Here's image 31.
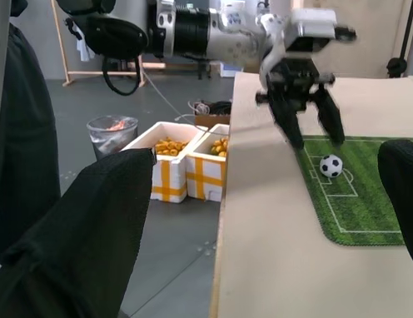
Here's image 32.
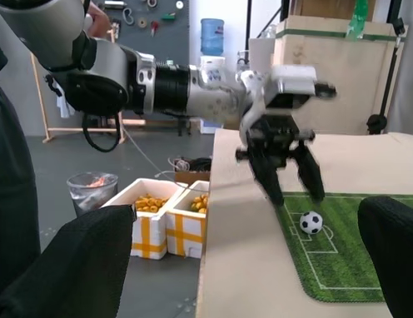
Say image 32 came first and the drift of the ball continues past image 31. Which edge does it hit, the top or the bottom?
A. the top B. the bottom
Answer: A
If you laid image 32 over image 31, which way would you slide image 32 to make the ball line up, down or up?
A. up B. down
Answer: A
